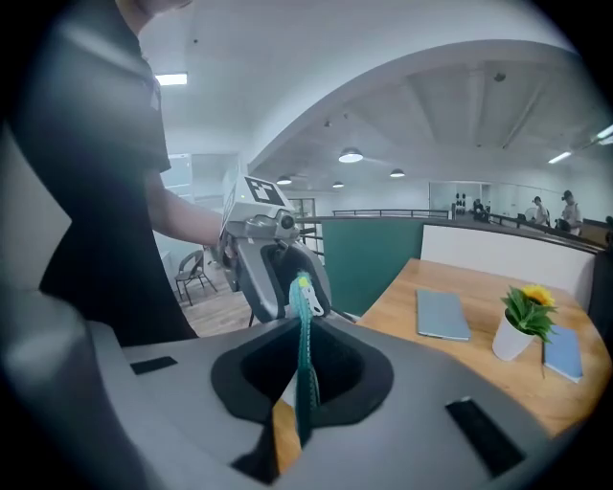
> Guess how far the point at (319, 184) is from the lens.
It's roughly 5.45 m from the lens.
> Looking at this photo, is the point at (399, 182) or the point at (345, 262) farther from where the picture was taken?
I think the point at (399, 182).
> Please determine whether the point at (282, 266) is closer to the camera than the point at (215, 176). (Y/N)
Y
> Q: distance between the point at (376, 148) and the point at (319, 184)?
Looks like 2.49 m.
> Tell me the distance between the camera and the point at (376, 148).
I'd estimate 3.57 m.
